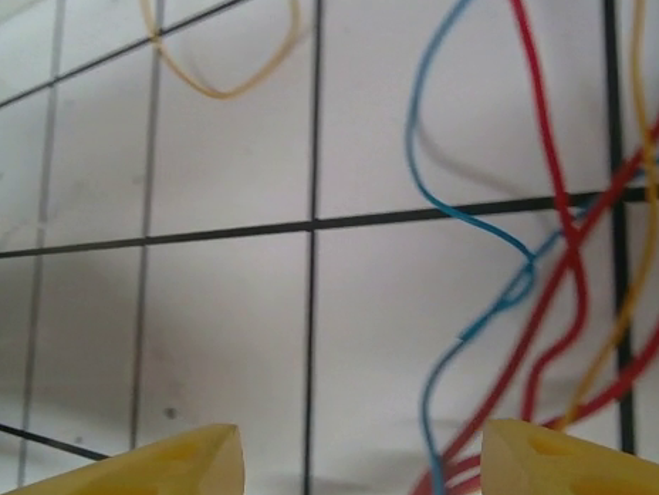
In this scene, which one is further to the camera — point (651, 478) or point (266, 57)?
point (266, 57)

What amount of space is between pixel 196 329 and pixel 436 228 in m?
0.114

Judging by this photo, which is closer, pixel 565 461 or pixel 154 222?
pixel 565 461

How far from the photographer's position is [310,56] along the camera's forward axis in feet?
0.686

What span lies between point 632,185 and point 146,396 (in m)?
0.207

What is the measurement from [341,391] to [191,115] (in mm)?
139

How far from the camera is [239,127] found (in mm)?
229

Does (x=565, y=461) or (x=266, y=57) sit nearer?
(x=565, y=461)

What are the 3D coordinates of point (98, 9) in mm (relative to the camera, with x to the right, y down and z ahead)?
(-126, -130, 308)

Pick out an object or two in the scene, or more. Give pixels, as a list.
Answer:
- crossing wires (571, 238)

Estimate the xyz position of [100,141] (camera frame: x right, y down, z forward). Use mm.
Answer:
(-119, -55, 293)

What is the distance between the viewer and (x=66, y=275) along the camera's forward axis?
300 mm

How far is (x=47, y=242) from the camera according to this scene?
31.6 centimetres

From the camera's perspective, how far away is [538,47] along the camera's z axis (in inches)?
6.13

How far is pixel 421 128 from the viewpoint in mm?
177

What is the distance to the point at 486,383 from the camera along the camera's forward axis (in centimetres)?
15.6

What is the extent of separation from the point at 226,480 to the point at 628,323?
0.103 m

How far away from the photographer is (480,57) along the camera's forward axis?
0.166 meters
